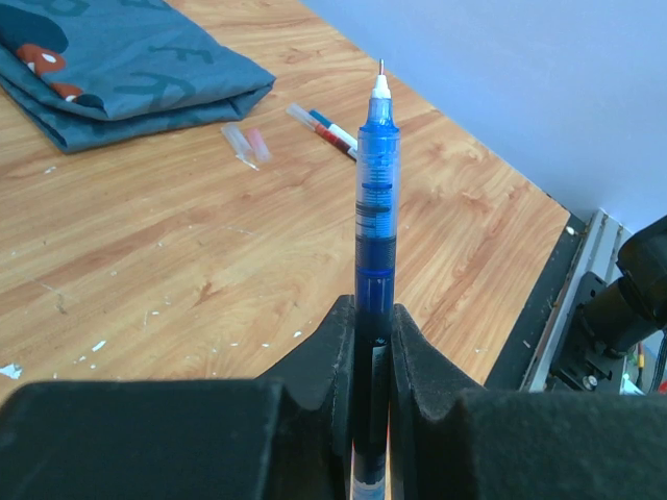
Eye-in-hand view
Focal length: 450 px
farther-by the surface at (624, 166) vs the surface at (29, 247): 345 millimetres.
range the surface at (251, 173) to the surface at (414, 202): 181 millimetres.
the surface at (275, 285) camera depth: 354 millimetres.
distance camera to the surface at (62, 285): 294 millimetres.
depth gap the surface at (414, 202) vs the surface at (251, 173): 69 millimetres.
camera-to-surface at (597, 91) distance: 628 millimetres.
